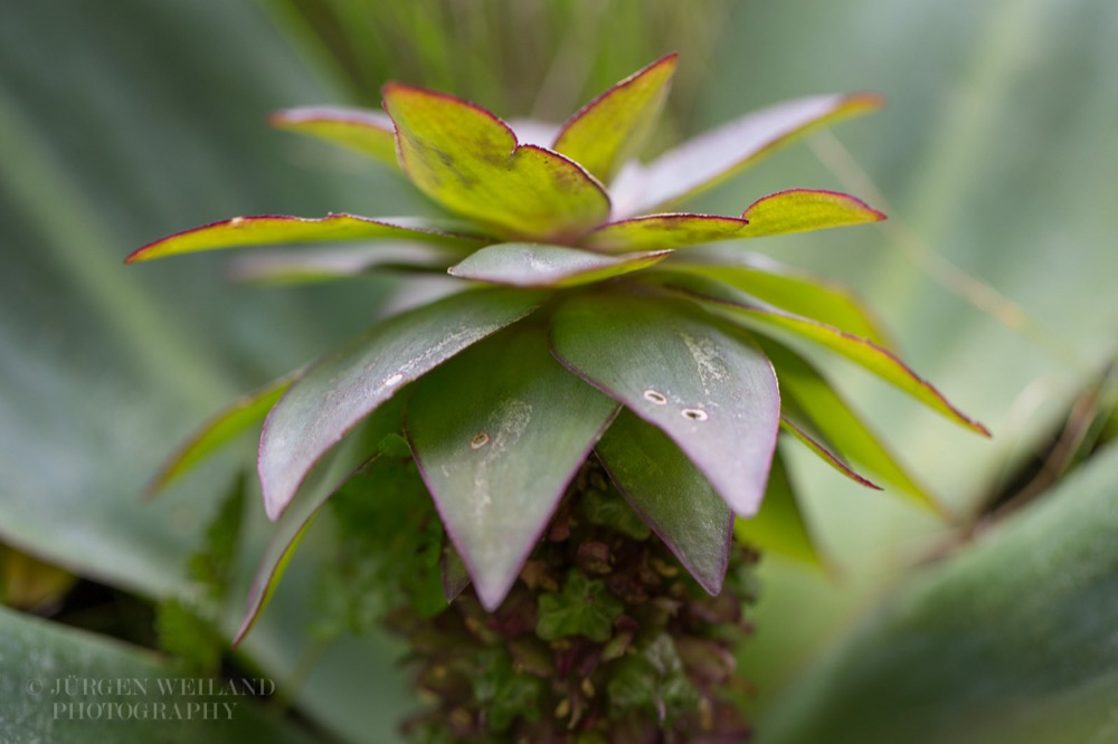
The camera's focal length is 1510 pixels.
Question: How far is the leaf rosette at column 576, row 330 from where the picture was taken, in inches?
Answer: Its depth is about 7.4 in.

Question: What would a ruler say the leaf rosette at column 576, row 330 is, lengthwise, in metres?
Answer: It's 0.110 m long.

